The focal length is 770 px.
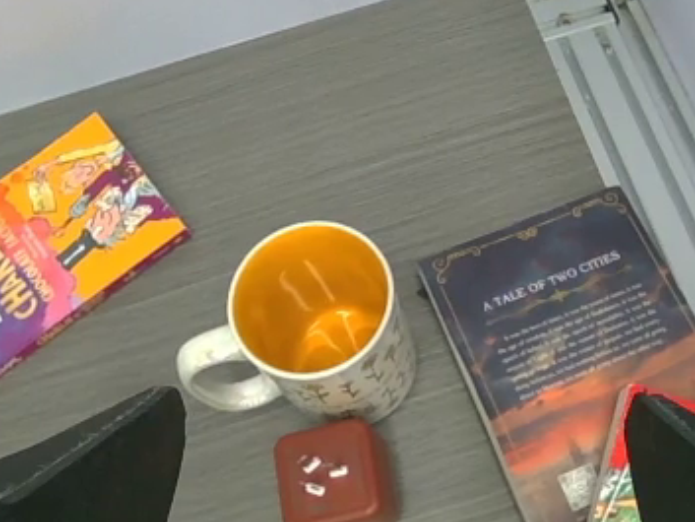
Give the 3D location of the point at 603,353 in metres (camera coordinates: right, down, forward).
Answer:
(0.155, 0.056, 0.454)

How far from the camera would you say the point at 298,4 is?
0.619 meters

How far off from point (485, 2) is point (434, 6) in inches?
1.58

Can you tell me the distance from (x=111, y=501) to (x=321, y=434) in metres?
0.318

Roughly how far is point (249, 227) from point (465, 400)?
0.201 meters

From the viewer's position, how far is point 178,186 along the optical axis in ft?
1.932

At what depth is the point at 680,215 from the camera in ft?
1.737

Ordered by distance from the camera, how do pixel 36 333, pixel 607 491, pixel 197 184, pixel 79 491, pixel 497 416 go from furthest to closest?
pixel 197 184 → pixel 36 333 → pixel 497 416 → pixel 607 491 → pixel 79 491

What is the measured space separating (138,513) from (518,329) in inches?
14.53

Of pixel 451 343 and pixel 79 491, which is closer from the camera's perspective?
pixel 79 491

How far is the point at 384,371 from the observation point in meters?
0.422

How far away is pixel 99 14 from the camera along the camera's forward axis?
0.588 metres

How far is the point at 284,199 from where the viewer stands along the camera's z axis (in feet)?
1.863

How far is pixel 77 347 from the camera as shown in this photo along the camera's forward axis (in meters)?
0.547

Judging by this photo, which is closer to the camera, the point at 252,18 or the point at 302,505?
the point at 302,505

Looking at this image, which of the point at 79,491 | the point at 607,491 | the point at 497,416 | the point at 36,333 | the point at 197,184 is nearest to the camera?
the point at 79,491

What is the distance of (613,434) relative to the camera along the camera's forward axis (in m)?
0.424

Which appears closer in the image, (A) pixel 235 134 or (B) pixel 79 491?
(B) pixel 79 491

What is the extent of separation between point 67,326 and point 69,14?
0.733 feet

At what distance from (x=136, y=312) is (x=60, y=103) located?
0.202 metres

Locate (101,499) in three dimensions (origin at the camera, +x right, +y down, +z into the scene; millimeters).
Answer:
(-36, 35, 113)

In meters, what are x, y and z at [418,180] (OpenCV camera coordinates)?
(0.052, -0.057, 0.556)

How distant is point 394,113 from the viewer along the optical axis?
0.583 metres
